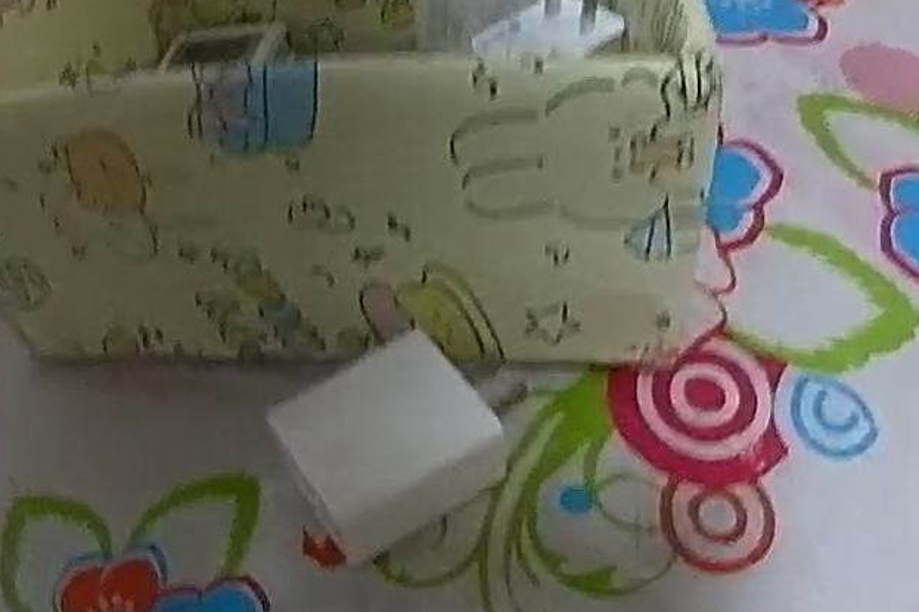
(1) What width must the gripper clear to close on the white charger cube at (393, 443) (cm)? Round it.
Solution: Roughly 5cm
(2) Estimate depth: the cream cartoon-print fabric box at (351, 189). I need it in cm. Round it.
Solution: Roughly 19cm
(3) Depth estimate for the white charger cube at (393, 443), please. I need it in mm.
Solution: Roughly 211mm
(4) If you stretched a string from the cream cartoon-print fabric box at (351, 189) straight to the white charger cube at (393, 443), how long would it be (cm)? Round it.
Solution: Roughly 6cm
